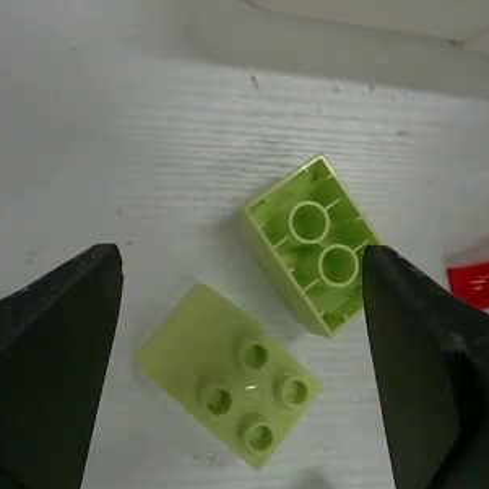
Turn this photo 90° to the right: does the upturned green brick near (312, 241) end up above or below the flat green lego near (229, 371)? Below
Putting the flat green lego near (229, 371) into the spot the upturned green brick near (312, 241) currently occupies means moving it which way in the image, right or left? Right
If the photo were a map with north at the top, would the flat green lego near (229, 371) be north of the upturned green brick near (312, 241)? No
